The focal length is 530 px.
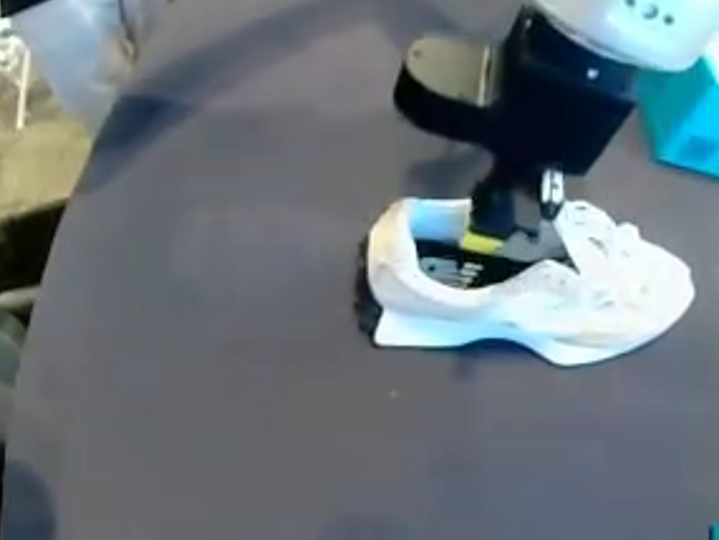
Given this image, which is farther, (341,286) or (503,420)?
(341,286)

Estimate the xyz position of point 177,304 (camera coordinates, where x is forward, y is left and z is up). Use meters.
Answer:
(0.460, 0.164, -0.022)

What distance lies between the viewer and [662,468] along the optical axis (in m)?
0.375

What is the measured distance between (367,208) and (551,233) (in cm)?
18.1

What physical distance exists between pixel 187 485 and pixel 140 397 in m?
0.088

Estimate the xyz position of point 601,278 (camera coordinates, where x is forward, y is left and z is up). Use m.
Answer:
(0.372, -0.180, -0.001)

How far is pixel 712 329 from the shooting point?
1.441 feet

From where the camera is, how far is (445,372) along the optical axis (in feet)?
1.385

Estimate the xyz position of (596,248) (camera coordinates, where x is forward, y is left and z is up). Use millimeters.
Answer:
(383, -180, 23)

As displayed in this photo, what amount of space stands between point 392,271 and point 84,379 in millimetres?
293

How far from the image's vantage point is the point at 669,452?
381 mm

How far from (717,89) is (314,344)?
1.508 feet

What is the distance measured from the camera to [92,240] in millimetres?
500

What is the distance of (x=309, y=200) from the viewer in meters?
0.508

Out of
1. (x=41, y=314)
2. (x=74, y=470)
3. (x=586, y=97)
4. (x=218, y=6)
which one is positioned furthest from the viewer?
(x=218, y=6)

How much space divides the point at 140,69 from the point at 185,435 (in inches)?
19.10

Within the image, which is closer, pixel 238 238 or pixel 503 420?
pixel 503 420

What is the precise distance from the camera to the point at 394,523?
0.365 meters

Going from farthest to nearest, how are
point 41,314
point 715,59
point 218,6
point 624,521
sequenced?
1. point 218,6
2. point 715,59
3. point 41,314
4. point 624,521

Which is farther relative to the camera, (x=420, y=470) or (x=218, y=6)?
(x=218, y=6)

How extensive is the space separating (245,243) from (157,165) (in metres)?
0.158

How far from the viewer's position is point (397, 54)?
619 millimetres

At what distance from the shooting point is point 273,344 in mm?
438
